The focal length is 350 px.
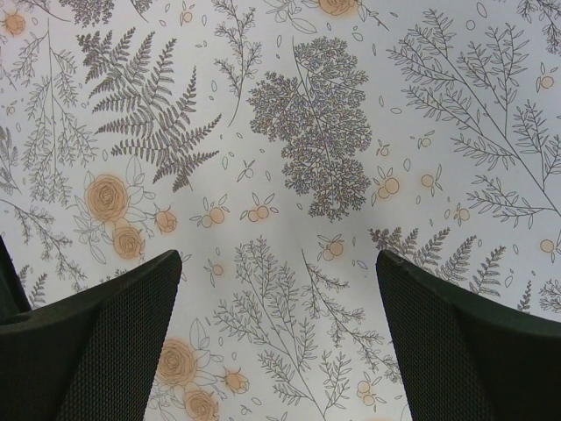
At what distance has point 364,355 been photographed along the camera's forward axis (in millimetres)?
253

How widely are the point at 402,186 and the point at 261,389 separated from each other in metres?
0.19

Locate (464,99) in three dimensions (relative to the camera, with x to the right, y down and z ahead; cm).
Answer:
(12.4, -7.8, 23.2)

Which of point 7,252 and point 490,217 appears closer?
point 490,217

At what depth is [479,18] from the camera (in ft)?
0.75

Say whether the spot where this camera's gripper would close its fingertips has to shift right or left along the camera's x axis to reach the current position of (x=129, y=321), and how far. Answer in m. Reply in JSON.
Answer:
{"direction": "left", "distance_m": 0.043}

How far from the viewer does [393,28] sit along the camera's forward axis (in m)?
0.24

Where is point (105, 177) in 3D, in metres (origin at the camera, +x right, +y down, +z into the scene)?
(-0.146, -0.031, 0.285)

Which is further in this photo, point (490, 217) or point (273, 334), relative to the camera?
point (273, 334)

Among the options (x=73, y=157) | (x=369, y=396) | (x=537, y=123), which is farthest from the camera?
(x=73, y=157)

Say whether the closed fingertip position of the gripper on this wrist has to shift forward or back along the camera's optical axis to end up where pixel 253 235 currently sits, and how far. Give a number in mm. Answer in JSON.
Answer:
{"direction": "forward", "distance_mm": 115}

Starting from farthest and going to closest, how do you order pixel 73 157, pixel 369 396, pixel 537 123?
pixel 73 157, pixel 369 396, pixel 537 123

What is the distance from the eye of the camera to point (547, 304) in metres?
0.23

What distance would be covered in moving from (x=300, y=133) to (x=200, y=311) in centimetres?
16.0

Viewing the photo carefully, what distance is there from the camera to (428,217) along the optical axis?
0.787 ft

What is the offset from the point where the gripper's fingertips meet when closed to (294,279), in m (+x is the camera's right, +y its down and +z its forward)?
(0.012, 0.030, 0.110)

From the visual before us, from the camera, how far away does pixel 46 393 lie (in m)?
0.07

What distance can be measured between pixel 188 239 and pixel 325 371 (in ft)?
0.48

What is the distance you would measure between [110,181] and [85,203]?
3.1 cm

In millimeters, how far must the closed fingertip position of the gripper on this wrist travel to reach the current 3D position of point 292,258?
111

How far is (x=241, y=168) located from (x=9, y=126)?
8.58 inches

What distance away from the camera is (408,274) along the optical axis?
0.374 ft

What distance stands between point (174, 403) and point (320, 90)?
27.5cm

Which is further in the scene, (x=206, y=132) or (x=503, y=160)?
(x=206, y=132)

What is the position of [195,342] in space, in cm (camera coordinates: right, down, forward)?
(-6.9, 10.4, 27.7)

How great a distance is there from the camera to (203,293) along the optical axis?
27.4cm

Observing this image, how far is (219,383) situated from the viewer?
275mm
